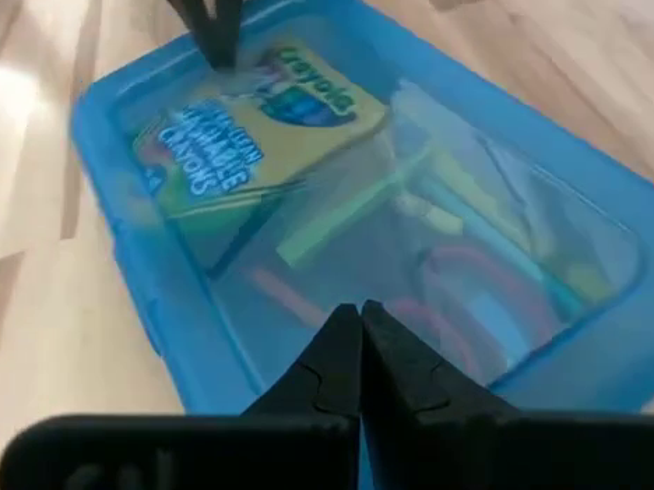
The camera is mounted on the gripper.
1. Please tell me the depth of pixel column 206, row 296 as seen from the camera.
approx. 0.141 m
2. Please tell me the depth of pixel column 38, row 157 as seen from the camera.
approx. 0.263 m
3. Please tell me the depth of pixel column 446, row 207 as seen from the camera.
approx. 0.153 m
4. Please tell me the depth of pixel column 517, row 83 as seen from the camera.
approx. 0.231 m
